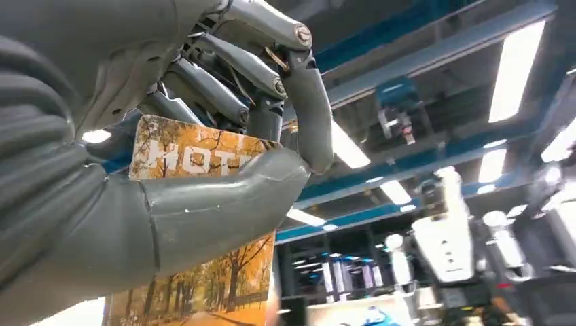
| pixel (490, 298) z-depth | 1.38 m |
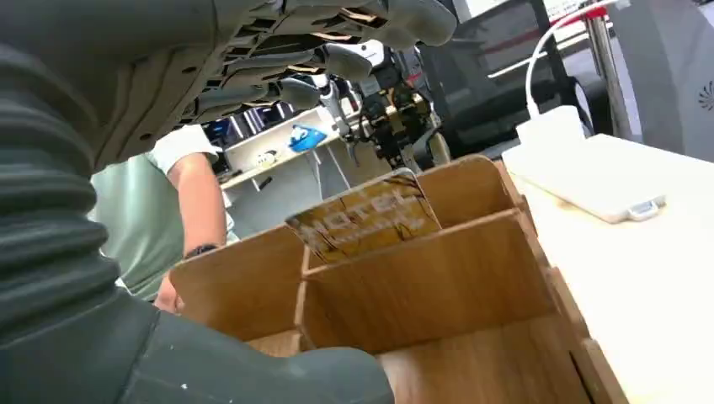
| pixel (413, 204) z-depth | 0.14 m |
